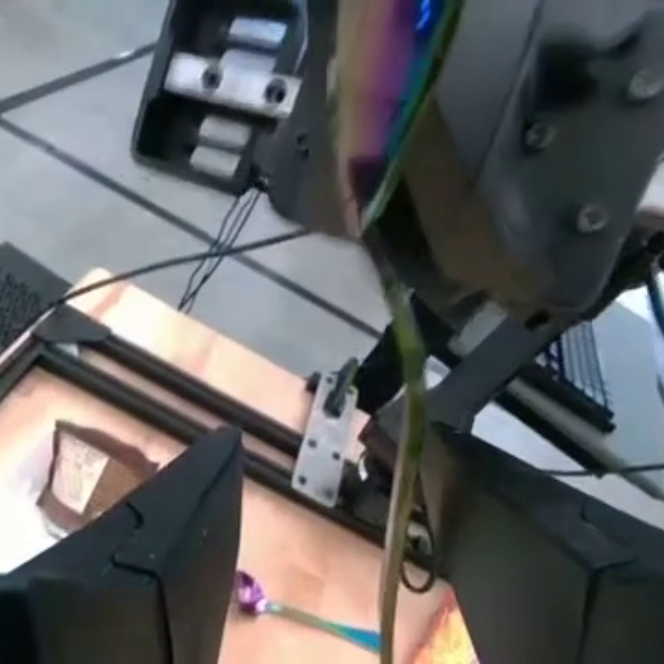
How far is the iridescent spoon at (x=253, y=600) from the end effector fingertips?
That's about 44.2 centimetres.
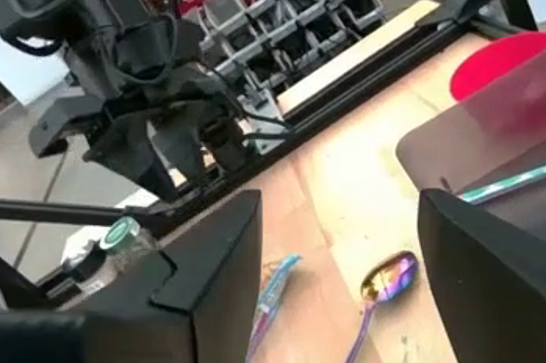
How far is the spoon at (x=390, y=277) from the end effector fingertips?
That's about 35.3 centimetres.
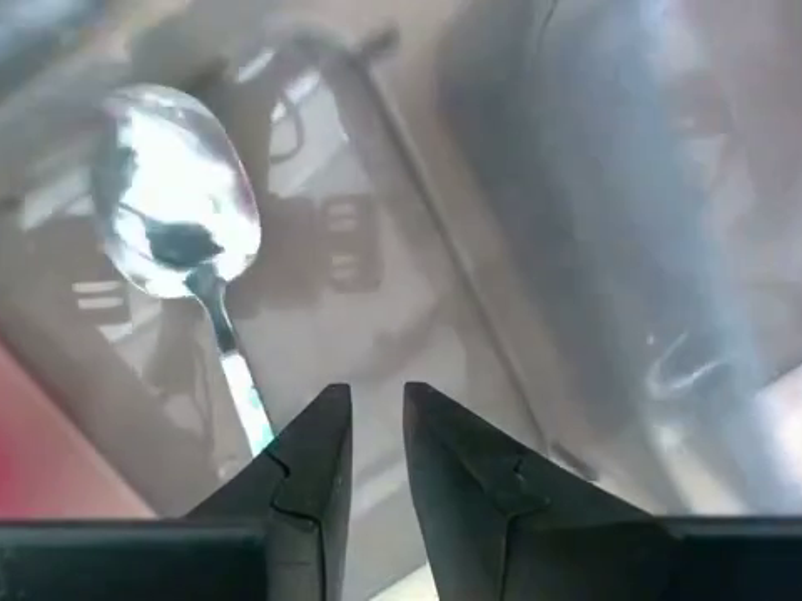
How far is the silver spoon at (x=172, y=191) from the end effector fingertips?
That's about 6.8 centimetres.
